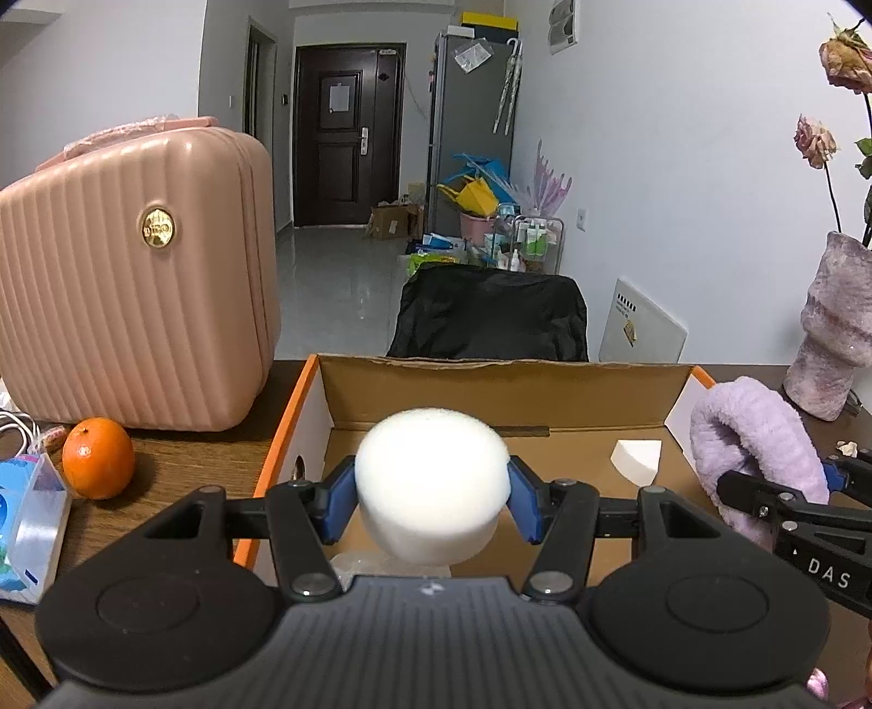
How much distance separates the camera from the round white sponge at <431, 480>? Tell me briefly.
From the lens, the round white sponge at <431, 480> is about 12.1 centimetres away.
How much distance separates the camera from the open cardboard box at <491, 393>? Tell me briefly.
From the lens, the open cardboard box at <491, 393> is about 31.7 centimetres away.
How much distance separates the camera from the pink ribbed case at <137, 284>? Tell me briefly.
From the lens, the pink ribbed case at <137, 284> is about 21.8 centimetres away.
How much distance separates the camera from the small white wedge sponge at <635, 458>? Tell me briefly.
From the lens, the small white wedge sponge at <635, 458> is about 28.3 centimetres away.
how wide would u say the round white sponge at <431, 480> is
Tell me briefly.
Width-wise, the round white sponge at <431, 480> comes in at 4.9 centimetres.
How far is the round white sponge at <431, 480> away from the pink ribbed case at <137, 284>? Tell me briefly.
Straight-line distance, the round white sponge at <431, 480> to the pink ribbed case at <137, 284>: 23.9 centimetres.
